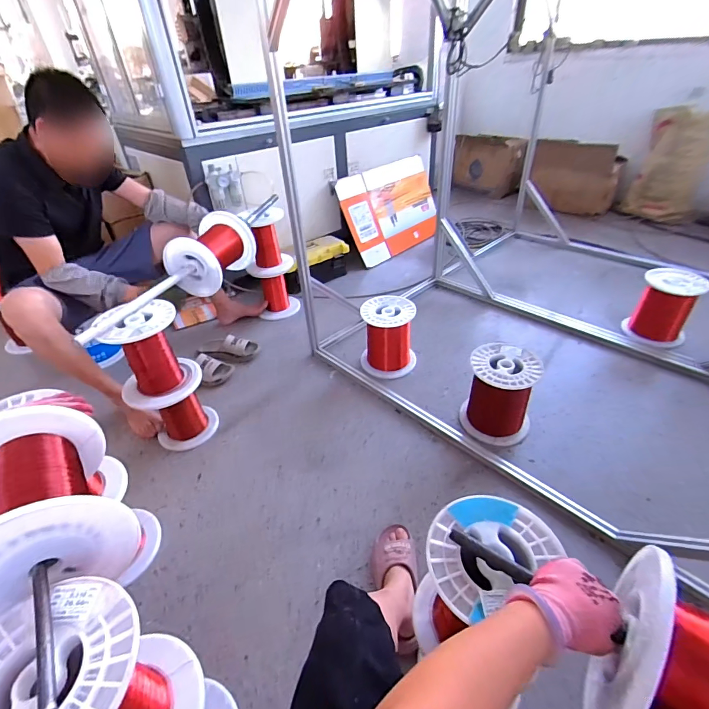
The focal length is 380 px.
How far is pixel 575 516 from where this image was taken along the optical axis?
92.7cm

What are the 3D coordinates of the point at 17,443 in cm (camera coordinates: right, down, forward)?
(-53.3, 14.1, 60.9)

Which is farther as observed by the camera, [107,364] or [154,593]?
[107,364]

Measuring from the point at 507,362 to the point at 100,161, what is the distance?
1392 millimetres

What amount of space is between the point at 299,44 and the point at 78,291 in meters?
1.844

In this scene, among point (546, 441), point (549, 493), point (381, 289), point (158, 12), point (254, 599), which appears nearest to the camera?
point (254, 599)

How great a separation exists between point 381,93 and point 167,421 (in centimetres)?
199.6

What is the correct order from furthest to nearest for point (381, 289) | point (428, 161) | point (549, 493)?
point (428, 161)
point (381, 289)
point (549, 493)

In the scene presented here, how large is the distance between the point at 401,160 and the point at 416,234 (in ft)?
1.430

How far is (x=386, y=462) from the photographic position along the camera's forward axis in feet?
3.637

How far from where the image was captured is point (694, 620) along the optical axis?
377mm

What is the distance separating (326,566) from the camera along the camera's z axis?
89.8cm

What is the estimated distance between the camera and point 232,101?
5.586ft

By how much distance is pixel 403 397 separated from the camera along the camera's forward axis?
1309 millimetres

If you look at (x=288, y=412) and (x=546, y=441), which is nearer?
(x=546, y=441)

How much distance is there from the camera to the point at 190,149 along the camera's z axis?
150.7 centimetres

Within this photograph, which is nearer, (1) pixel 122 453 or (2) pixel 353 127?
(1) pixel 122 453

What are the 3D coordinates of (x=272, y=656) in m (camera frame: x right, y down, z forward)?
(-0.164, 0.606, 0.773)

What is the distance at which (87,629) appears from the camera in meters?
0.439

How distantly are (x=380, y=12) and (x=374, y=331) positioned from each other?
177.9cm

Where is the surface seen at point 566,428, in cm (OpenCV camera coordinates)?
(65.1, 22.8, 118.3)

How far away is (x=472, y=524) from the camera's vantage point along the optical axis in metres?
0.528

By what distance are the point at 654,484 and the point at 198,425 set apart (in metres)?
1.263
